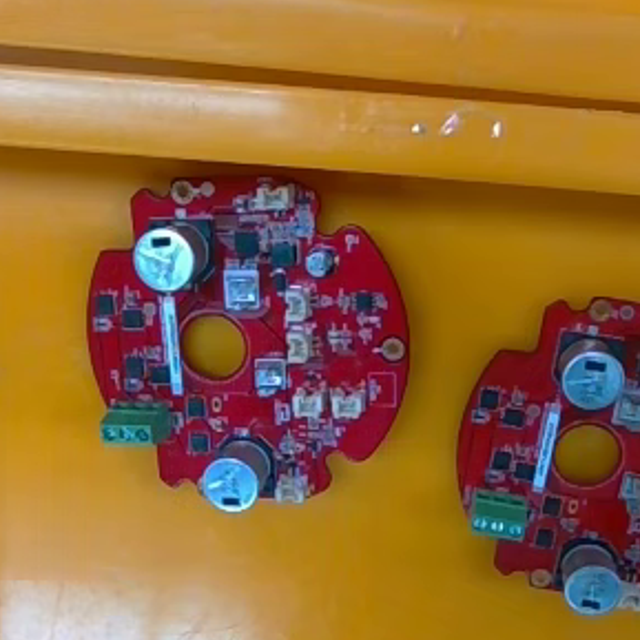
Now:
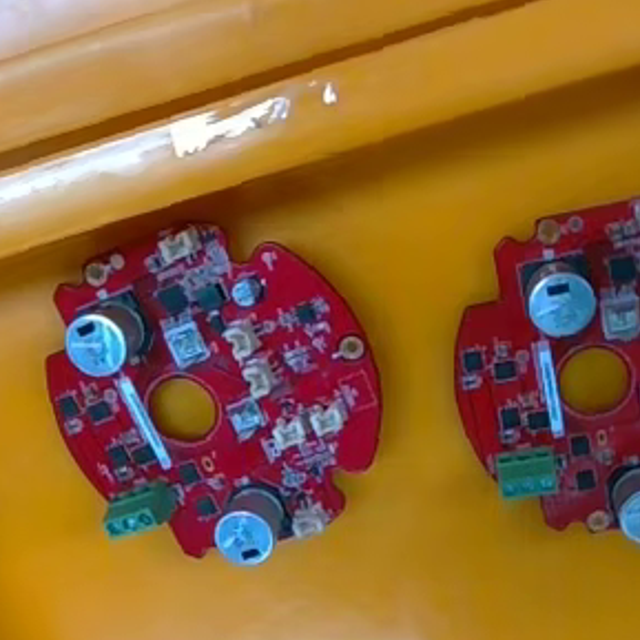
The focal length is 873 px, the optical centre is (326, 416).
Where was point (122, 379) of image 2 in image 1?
[168, 298]
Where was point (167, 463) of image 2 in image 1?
[178, 390]
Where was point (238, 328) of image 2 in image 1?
[297, 293]
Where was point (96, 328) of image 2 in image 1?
[171, 245]
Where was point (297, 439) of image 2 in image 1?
[312, 413]
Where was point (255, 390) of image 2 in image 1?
[292, 355]
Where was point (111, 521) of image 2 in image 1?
[108, 426]
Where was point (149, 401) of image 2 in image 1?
[184, 328]
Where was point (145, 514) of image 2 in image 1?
[143, 431]
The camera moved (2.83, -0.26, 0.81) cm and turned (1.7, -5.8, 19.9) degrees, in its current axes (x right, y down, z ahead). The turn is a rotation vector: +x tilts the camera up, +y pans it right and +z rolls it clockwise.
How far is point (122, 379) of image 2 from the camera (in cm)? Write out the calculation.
Match in image 1: (168, 298)
Lens distortion: small
Corrected for the turn = (168, 298) rotated by (-1.7, 5.8, -19.9) degrees = (231, 370)
Disparity in x = 231 − 122 = 109 px
Pixels from centre = 231 − 326 = -95 px
Depth = (focal length × move right − pixels from centre × move ahead) / disparity = (873 × 2.83 − (-95) × 0.81) / 109 = (2470.59 − (-76.95)) / 109 = 2547.54 / 109 = 23.4 cm
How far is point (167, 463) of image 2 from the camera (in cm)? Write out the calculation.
Match in image 1: (178, 390)
Lens distortion: small
Corrected for the turn = (178, 390) rotated by (-1.7, 5.8, -19.9) degrees = (270, 452)
Disparity in x = 270 − 167 = 103 px
Pixels from centre = 270 − 326 = -56 px
Depth = (focal length × move right − pixels from centre × move ahead) / disparity = (873 × 2.83 − (-56) × 0.81) / 103 = (2470.59 − (-45.36)) / 103 = 2515.95 / 103 = 24.4 cm
